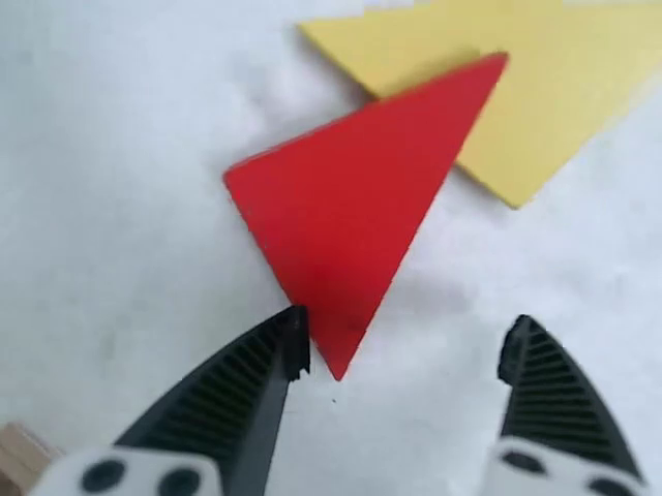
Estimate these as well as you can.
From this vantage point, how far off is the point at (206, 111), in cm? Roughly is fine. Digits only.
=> 12
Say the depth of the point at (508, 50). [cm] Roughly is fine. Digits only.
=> 10
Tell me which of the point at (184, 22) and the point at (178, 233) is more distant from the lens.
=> point at (178, 233)
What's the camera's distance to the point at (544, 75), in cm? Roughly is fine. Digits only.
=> 10
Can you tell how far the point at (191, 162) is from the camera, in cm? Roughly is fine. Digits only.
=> 13
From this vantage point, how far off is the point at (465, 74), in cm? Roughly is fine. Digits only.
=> 10
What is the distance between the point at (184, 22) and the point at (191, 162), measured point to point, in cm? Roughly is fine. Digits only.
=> 3
